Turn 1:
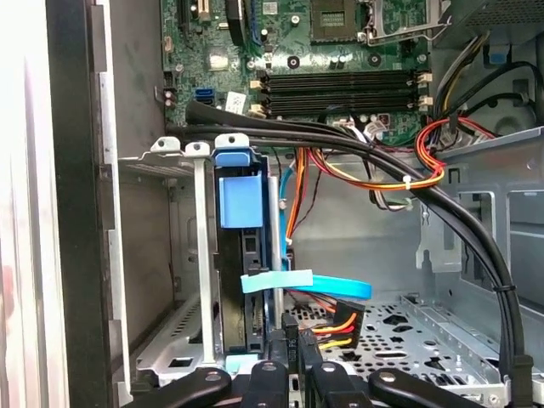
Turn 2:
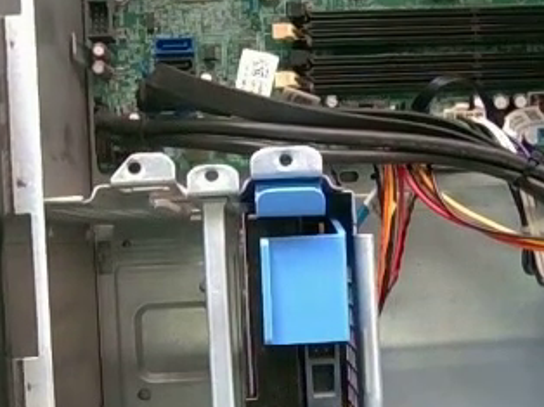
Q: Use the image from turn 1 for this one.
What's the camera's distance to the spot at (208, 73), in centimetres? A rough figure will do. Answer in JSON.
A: {"result_cm": 31}
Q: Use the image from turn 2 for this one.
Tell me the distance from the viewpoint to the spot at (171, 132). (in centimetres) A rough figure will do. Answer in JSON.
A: {"result_cm": 26}
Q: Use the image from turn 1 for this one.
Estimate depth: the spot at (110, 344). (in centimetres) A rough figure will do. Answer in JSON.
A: {"result_cm": 16}
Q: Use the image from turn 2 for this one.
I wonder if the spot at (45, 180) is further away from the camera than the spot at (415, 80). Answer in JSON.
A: {"result": false}
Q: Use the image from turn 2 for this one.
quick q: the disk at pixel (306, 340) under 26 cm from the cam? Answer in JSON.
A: {"result": true}
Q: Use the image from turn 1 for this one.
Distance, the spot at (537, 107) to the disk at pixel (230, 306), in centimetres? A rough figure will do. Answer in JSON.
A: {"result_cm": 33}
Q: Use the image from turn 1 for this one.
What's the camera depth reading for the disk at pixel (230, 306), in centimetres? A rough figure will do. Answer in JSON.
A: {"result_cm": 18}
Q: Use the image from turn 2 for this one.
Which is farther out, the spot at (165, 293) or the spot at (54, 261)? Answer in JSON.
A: {"result": "spot at (165, 293)"}
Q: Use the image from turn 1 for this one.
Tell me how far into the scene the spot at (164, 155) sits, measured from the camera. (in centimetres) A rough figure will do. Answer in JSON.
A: {"result_cm": 18}
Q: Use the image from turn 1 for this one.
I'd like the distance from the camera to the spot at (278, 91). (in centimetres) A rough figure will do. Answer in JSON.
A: {"result_cm": 30}
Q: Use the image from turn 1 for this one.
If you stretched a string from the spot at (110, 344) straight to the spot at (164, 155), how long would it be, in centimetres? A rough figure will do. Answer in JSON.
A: {"result_cm": 10}
